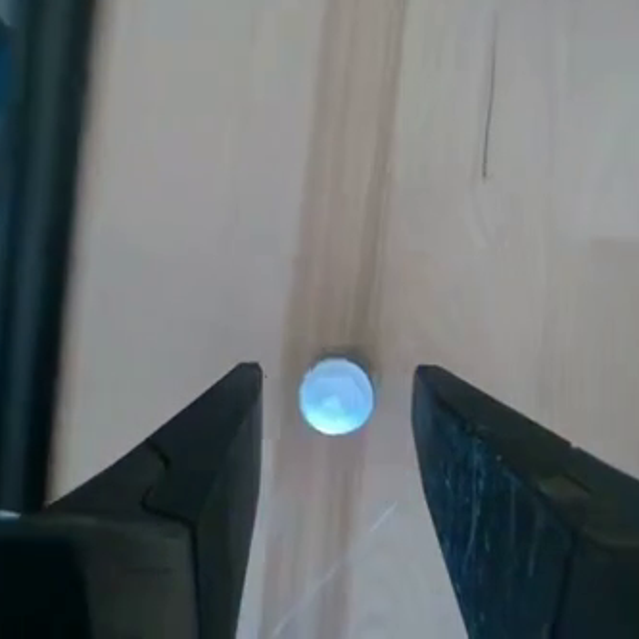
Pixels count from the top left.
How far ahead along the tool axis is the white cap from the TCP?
Approximately 1.4 inches
